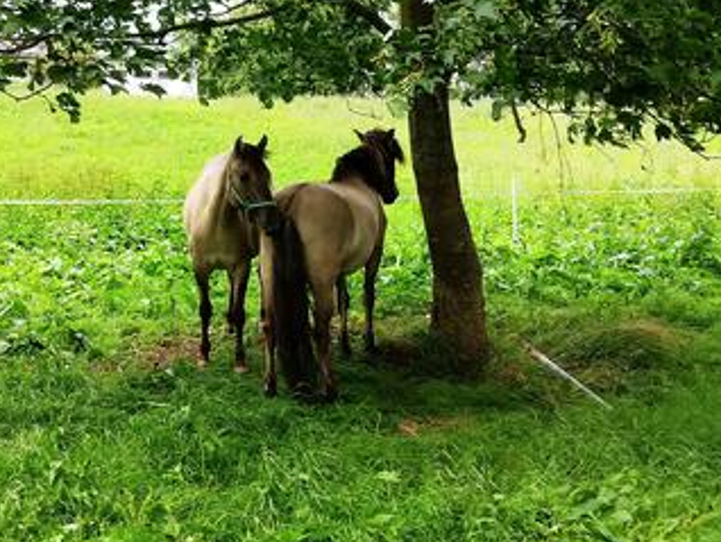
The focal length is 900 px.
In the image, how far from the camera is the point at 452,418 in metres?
6.74

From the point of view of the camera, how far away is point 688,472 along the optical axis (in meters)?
5.05

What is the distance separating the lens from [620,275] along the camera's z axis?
10894 millimetres

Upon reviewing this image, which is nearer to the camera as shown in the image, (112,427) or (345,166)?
(112,427)

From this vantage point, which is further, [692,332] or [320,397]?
[692,332]

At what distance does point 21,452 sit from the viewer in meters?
5.17

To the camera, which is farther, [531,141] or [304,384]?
[531,141]

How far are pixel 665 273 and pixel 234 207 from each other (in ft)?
20.0

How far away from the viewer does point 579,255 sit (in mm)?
12032

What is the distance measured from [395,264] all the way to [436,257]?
3.72 meters

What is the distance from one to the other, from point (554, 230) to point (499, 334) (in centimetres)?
544

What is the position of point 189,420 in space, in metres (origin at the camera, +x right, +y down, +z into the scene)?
(-1.12, 0.97, 5.89)

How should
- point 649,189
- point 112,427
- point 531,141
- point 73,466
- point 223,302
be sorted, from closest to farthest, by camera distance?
point 73,466 < point 112,427 < point 223,302 < point 649,189 < point 531,141

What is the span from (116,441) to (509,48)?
328 centimetres

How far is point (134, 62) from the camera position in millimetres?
6093

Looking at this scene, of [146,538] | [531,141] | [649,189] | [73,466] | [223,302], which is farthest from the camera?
[531,141]

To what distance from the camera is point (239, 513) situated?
455 cm

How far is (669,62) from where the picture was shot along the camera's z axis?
4.93 m

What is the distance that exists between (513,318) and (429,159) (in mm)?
2330

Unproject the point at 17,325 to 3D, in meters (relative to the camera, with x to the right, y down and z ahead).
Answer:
(-3.19, 0.50, 8.19)

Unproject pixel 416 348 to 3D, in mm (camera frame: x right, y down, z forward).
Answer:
(491, 686, 8262)

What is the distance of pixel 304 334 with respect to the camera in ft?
22.2

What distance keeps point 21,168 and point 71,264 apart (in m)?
8.13
